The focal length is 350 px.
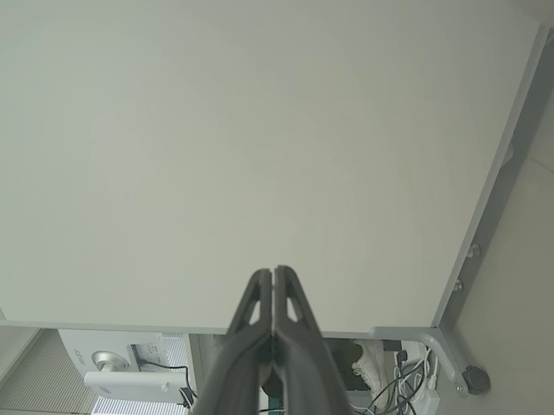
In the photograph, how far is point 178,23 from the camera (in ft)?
1.887

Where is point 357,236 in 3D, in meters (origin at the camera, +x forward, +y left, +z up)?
(0.764, -0.173, -0.063)

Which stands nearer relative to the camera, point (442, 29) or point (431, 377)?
point (442, 29)

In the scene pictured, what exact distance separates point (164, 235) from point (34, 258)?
0.308 m

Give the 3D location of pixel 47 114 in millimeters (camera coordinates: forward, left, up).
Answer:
(627, 419, 170)

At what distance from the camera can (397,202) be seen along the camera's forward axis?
73.2 cm

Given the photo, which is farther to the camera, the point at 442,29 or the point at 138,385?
the point at 138,385

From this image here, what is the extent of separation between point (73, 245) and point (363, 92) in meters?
0.678

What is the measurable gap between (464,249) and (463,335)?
0.812 ft

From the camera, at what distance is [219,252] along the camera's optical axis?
773 millimetres

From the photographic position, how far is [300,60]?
0.605m

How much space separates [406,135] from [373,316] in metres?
0.458

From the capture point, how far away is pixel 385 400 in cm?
133.7

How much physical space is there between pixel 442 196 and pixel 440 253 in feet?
0.470

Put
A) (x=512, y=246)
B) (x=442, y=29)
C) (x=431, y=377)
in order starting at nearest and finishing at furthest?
(x=442, y=29) → (x=512, y=246) → (x=431, y=377)

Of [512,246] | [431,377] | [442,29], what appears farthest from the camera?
[431,377]

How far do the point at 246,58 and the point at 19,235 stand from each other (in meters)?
0.611

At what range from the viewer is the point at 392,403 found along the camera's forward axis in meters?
1.270

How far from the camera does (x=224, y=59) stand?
60.1 centimetres

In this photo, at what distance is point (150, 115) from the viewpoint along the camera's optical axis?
0.637m

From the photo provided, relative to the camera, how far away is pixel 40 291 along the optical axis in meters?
0.810

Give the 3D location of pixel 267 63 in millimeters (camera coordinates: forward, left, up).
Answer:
(606, 18, 247)
